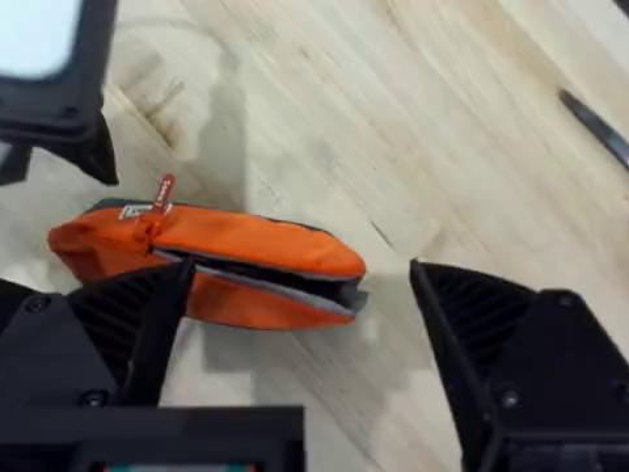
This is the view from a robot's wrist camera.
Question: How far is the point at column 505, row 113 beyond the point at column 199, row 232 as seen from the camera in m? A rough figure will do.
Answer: 0.12 meters

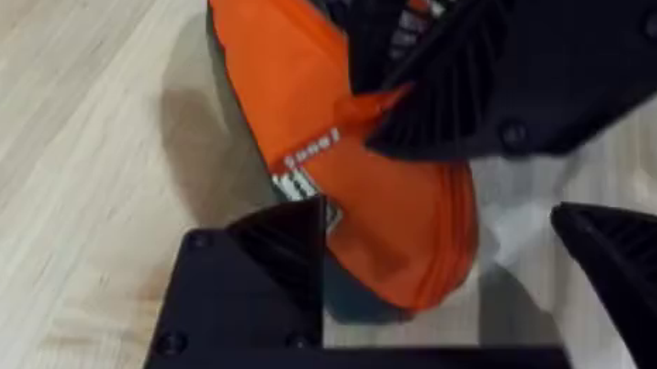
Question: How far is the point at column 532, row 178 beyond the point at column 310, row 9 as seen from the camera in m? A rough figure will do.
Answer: 0.11 meters

